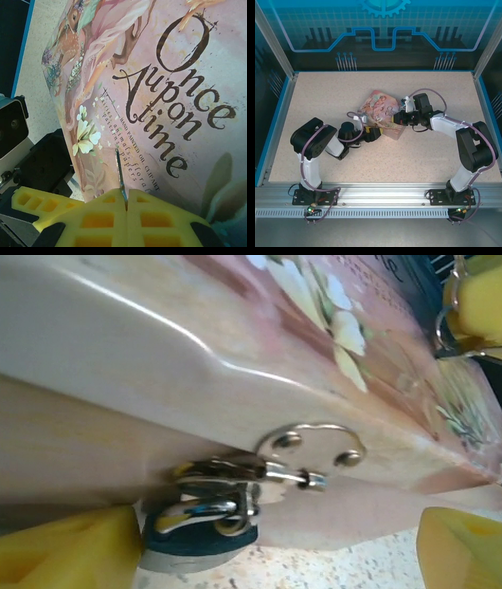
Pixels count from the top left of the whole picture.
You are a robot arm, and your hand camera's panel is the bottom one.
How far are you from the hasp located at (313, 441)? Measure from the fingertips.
The gap is 37 millimetres.
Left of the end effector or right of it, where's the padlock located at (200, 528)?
Left, as far as I can tell.
